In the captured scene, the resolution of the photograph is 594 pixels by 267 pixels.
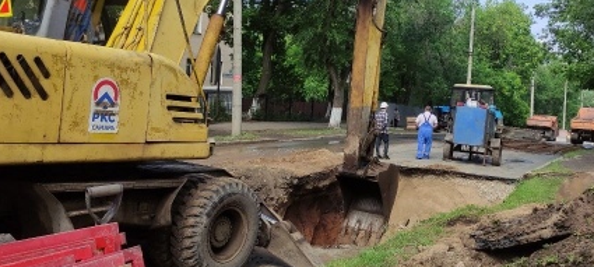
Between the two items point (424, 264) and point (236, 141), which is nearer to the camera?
point (424, 264)

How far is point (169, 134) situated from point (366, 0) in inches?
209

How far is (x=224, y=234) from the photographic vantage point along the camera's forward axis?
25.0 feet

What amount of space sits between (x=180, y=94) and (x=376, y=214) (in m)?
5.52

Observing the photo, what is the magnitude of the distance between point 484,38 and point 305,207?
54777mm

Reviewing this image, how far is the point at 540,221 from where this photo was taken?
21.9 ft

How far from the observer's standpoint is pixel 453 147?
1802cm

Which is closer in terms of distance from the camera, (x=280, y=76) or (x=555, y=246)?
(x=555, y=246)

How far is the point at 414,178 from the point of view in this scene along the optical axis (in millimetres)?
14300

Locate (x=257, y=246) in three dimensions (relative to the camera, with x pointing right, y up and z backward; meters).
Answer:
(-0.46, -1.36, -8.58)

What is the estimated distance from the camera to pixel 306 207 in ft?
38.3

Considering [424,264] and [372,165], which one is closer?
[424,264]

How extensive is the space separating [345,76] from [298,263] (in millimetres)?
31152

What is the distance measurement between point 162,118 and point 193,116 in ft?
1.57

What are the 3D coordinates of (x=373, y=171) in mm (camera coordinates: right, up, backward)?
(1230, -604, -11231)

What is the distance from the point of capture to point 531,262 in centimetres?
570

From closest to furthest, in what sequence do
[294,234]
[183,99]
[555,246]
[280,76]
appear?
[555,246], [183,99], [294,234], [280,76]

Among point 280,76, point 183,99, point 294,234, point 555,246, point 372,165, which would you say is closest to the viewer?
point 555,246

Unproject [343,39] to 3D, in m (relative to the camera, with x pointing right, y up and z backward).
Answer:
(2.18, 4.42, -33.11)

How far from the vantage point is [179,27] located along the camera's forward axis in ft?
23.6

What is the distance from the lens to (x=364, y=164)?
37.0 ft

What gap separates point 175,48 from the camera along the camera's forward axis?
712cm

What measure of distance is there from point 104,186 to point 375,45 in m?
5.93
